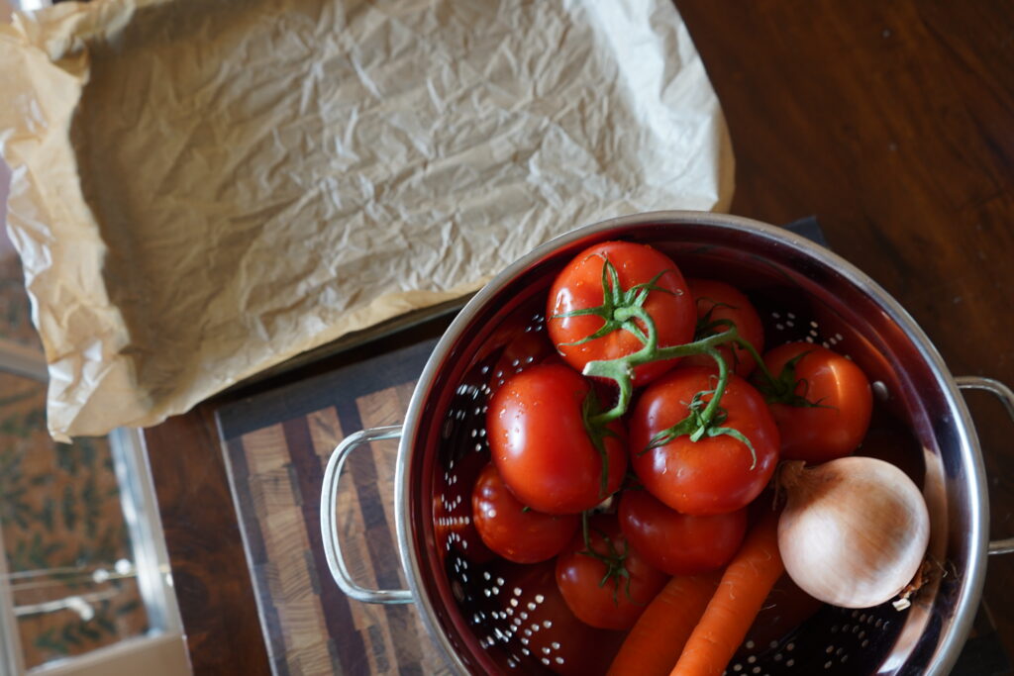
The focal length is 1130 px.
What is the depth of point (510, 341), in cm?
61.9
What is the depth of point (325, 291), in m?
0.769
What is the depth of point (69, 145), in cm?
77.2
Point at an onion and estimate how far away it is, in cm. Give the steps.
Location: (851, 530)
Edge pixels: (784, 466), (907, 582)
Apparent size = √((907 - 784)² + (582 - 466)²) = 169 px
Physical size ≈ 8.2 cm
Depth = focal length × physical size / apparent size = 1130 × 8.2 / 169 = 54.8 cm
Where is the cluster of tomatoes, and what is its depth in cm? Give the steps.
Location: (651, 430)
Edge pixels: (499, 554), (760, 336)
Apparent size = √((760 - 499)² + (554 - 336)²) = 340 px
Physical size ≈ 16.8 cm
Depth = focal length × physical size / apparent size = 1130 × 16.8 / 340 = 55.8 cm
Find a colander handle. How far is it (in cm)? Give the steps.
Location: (333, 522)
Edge pixels: (347, 436), (356, 599)
Apparent size = √((356 - 347)² + (599 - 436)²) = 163 px
Physical size ≈ 8.3 cm
Depth = focal length × physical size / apparent size = 1130 × 8.3 / 163 = 57.5 cm
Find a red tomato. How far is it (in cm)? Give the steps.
Location: (591, 296)
Edge pixels: (546, 312), (692, 300)
Apparent size = √((692 - 546)² + (312 - 300)²) = 146 px
Physical size ≈ 7.1 cm
Depth = focal length × physical size / apparent size = 1130 × 7.1 / 146 = 55.0 cm
